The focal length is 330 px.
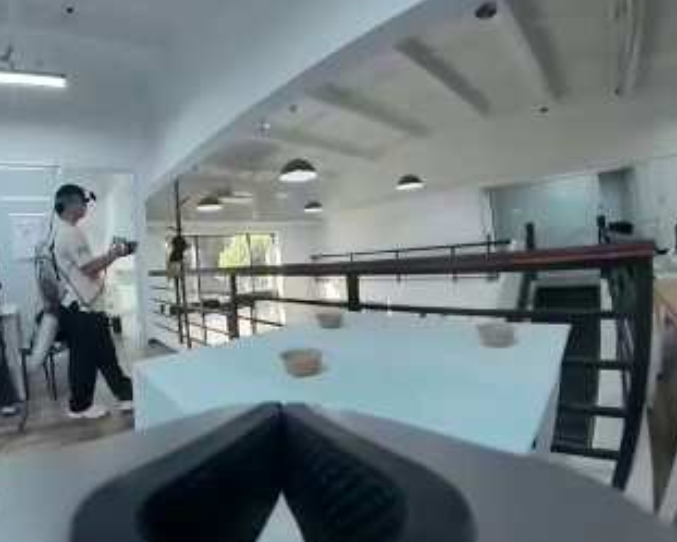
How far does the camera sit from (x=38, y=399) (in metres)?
1.99

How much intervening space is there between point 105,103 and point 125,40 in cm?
91.2

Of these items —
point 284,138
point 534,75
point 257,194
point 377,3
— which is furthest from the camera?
point 257,194

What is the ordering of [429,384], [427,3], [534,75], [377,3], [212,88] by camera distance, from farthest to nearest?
[534,75]
[212,88]
[377,3]
[427,3]
[429,384]

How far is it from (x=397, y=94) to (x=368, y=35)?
4.33 meters

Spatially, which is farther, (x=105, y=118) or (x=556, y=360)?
(x=105, y=118)

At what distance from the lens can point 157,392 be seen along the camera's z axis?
75.5cm

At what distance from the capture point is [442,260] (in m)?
1.42

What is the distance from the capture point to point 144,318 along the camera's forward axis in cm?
388.5

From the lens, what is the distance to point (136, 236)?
371.8cm

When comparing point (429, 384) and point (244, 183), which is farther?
point (244, 183)

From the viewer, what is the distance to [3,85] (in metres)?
2.27

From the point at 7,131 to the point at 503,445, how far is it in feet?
15.81

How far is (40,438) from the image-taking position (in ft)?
4.90

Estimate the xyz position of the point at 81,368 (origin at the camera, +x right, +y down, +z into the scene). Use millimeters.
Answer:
(-1840, 766, 1941)

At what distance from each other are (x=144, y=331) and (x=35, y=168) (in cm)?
250.6

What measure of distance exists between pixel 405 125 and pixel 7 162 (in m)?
6.62

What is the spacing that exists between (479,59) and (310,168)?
312.3 centimetres

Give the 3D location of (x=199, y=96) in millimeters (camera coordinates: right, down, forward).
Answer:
(-1296, -1669, 2703)

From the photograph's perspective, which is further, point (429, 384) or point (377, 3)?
point (377, 3)

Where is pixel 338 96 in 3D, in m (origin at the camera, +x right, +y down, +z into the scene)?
(0.065, -2.826, 4.970)

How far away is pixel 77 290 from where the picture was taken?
198.2 centimetres

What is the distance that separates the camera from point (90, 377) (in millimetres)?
1983
